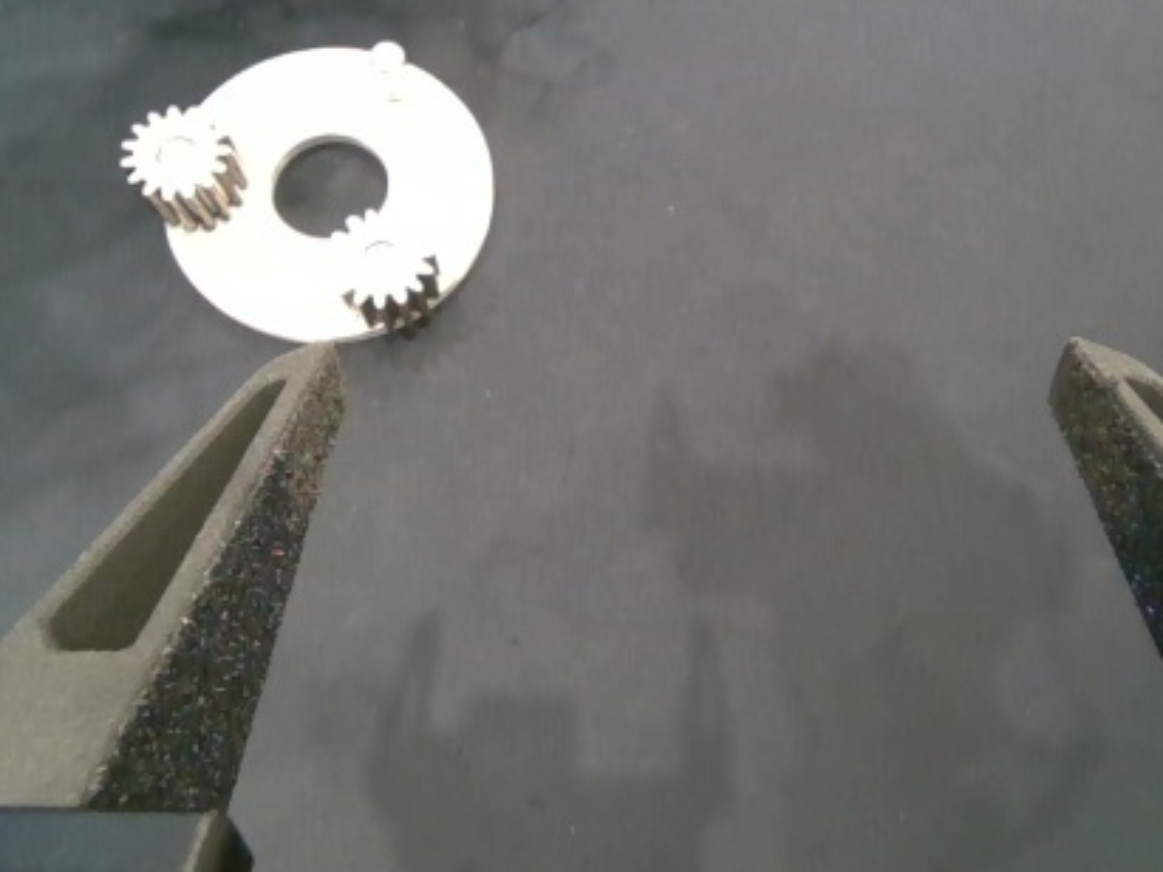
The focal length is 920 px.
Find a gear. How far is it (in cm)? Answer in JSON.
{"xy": [182, 159], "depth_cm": 37.2}
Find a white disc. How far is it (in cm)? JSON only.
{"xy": [312, 97], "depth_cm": 39.9}
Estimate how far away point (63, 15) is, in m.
0.414
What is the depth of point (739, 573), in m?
0.367
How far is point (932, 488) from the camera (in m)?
0.381
